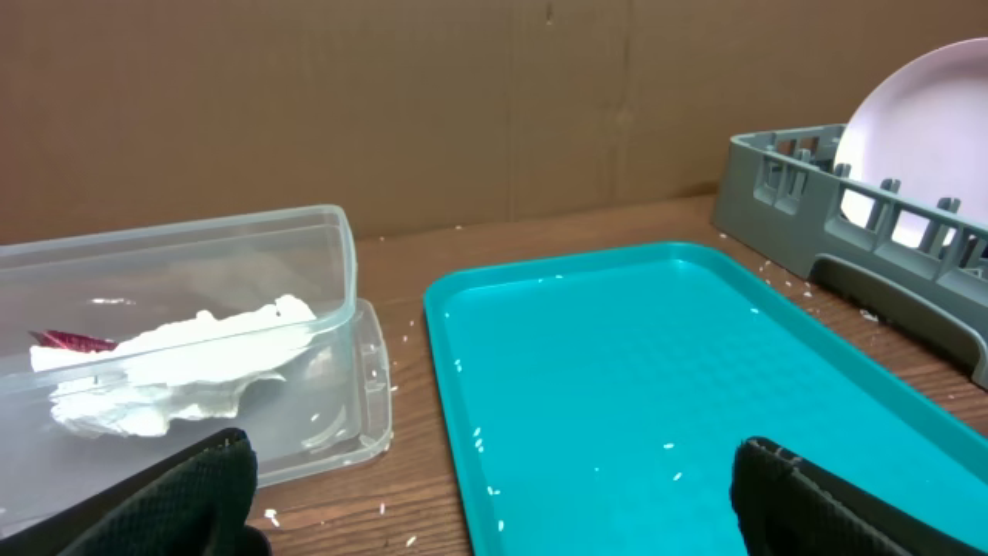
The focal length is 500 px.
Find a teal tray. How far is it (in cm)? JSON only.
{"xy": [664, 385], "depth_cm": 36.1}
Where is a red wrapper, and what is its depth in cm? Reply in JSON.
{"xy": [70, 340], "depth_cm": 35.9}
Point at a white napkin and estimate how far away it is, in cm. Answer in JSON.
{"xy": [170, 363], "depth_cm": 26.8}
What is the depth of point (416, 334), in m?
0.430
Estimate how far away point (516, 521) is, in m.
0.271
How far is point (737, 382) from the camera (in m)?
0.363
